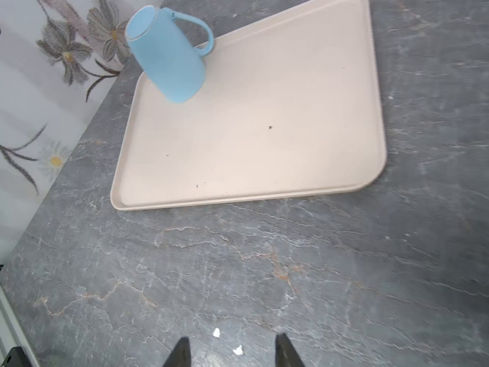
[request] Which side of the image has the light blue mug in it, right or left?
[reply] Left
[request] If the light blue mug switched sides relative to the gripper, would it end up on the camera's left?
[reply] No
